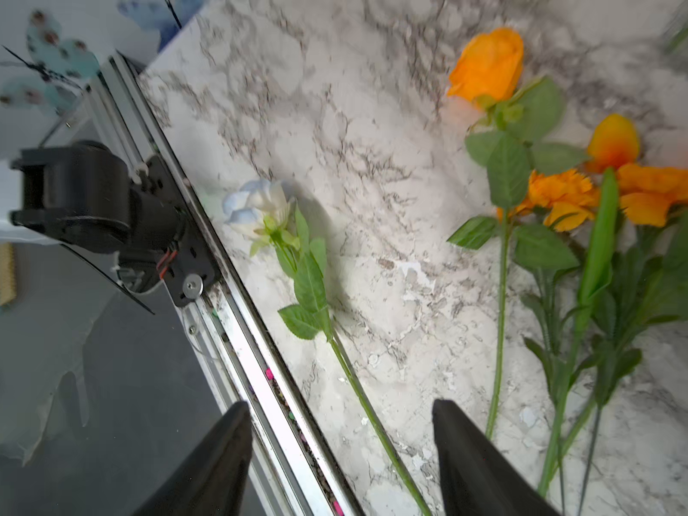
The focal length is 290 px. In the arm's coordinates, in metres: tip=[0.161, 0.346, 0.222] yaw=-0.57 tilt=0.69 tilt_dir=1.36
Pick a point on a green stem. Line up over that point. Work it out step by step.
Green stem: pixel (337, 346)
Spot straight below the gripper: (393, 348)
Gap right in the picture ≈ -0.060 m
Gap up in the picture ≈ -0.001 m
Picture right, in the arm's axes = (cos(yaw), sin(yaw)) = (cos(-0.57), sin(-0.57)) = (0.842, -0.540)
Picture up, in the arm's axes = (-sin(yaw), cos(yaw)) = (0.540, 0.842)
Move = gap right × picture right + gap up × picture up = -0.060 × (0.842, -0.540) + (-0.001) × (0.540, 0.842) = (-0.051, 0.032) m
New position = tip + move = (0.161, 0.346) + (-0.051, 0.032) = (0.110, 0.378) m
Distance to move = √((-0.051)² + 0.032²) = 0.060 m
Lined up to begin with (within 0.02 m)? 0.060 ≥ 0.02, so no
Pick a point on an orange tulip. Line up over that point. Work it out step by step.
Orange tulip: pixel (486, 72)
Spot straight below the gripper: (393, 348)
Gap right in the picture ≈ 0.088 m
Gap up in the picture ≈ 0.220 m
Picture right, in the arm's axes = (cos(yaw), sin(yaw)) = (cos(-0.57), sin(-0.57)) = (0.842, -0.540)
Picture up, in the arm's axes = (-sin(yaw), cos(yaw)) = (0.540, 0.842)
Move = gap right × picture right + gap up × picture up = 0.088 × (0.842, -0.540) + 0.220 × (0.540, 0.842) = (0.193, 0.138) m
New position = tip + move = (0.161, 0.346) + (0.193, 0.138) = (0.354, 0.484) m
Distance to move = √(0.193² + 0.138²) = 0.237 m
Lined up to begin with (within 0.02 m)? 0.237 ≥ 0.02, so no
